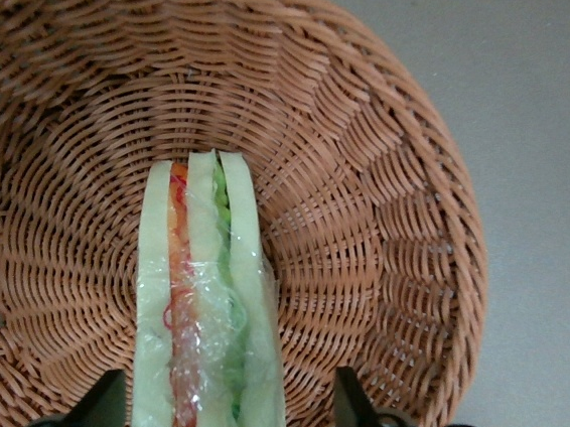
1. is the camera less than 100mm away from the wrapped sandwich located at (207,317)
no
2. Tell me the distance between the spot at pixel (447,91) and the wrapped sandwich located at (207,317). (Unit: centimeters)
roughly 16.9cm
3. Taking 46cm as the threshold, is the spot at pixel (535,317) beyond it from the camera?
no
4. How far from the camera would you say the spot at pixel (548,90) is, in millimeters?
roughly 210mm
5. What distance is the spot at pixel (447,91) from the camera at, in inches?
roughly 8.3in
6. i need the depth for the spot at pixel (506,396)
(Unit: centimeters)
roughly 24.0cm
